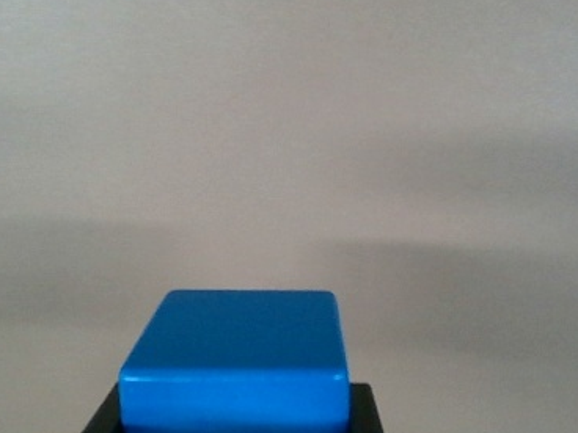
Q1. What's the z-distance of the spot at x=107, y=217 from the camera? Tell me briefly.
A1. 12.4 in, roughly.

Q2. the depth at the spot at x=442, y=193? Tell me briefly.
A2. I'd estimate 12.1 in.

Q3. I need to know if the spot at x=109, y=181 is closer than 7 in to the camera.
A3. No.

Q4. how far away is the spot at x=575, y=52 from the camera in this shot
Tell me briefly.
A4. Somewhere near 11.4 in.

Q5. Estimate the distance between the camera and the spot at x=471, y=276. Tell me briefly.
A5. Close to 12.5 in.

